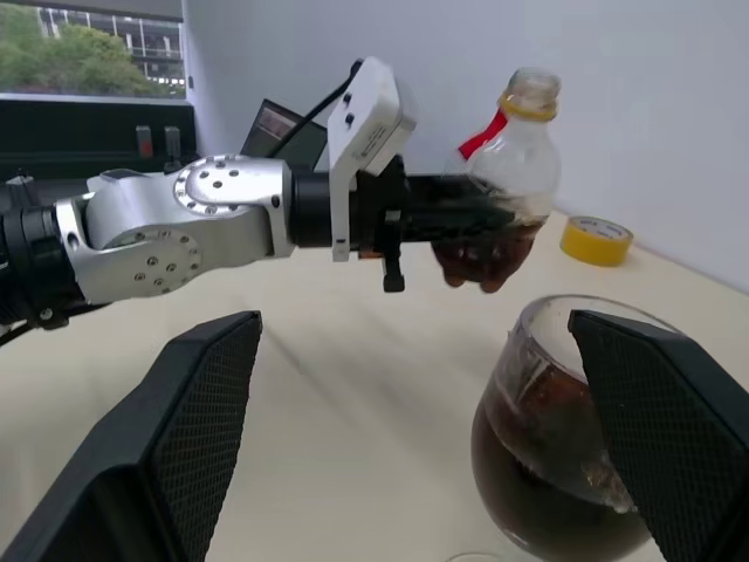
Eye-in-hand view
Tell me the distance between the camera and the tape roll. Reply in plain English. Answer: It's 62.5 centimeters away.
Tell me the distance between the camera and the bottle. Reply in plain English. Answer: It's 27.1 centimeters away.
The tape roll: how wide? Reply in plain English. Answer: Looks like 8.8 centimeters.
